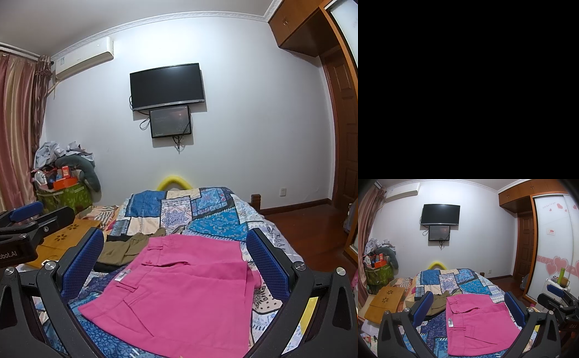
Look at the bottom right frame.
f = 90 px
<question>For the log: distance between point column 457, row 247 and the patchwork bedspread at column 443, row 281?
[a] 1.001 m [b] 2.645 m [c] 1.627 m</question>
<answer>[a]</answer>
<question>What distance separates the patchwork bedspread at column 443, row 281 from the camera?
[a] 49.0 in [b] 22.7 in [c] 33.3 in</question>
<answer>[c]</answer>
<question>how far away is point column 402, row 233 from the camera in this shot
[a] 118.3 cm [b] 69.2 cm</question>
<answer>[a]</answer>
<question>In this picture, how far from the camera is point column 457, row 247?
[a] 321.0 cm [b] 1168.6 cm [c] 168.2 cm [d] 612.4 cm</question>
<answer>[c]</answer>
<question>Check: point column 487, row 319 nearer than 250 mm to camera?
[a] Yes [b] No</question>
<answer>[b]</answer>
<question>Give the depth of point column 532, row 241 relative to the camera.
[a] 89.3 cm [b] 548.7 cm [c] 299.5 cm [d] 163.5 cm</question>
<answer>[d]</answer>
